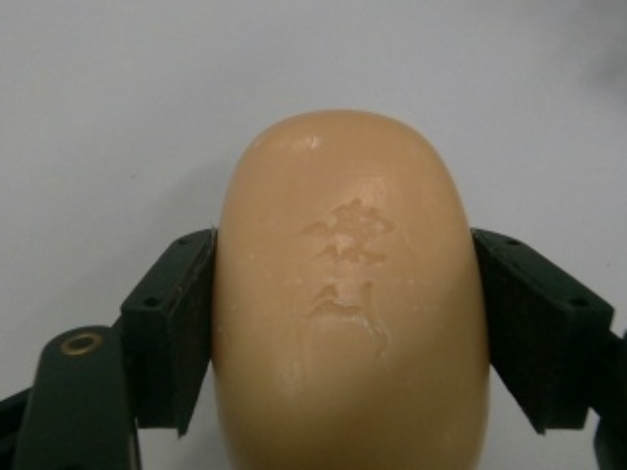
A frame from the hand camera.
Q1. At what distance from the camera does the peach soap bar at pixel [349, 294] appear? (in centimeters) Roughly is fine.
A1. 7 cm.

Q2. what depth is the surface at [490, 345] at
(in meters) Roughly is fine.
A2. It's roughly 0.09 m from the lens.

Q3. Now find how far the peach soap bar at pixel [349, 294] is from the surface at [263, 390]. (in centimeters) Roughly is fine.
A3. It comes to 2 cm.

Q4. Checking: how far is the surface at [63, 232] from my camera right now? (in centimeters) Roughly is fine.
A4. The depth is 14 cm.

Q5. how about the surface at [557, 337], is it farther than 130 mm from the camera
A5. nope

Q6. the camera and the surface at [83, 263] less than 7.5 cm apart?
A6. nope

